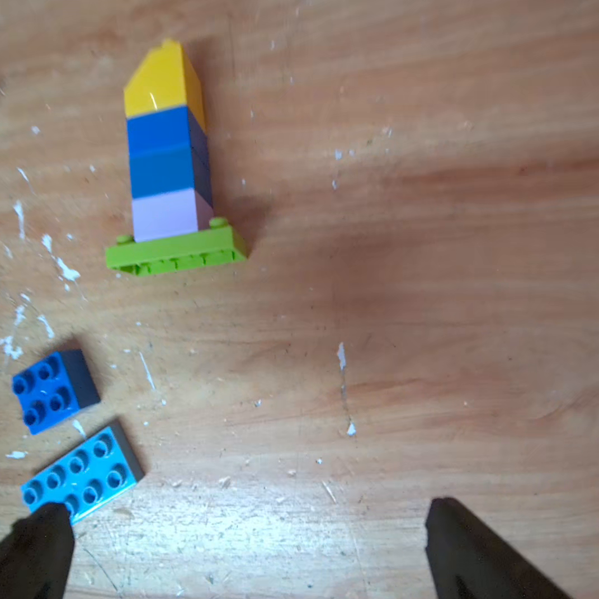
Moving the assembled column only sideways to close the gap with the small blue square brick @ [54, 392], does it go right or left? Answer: left
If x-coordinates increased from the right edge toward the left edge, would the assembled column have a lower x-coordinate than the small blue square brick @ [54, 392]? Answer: yes
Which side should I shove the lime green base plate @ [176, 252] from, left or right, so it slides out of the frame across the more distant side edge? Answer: left
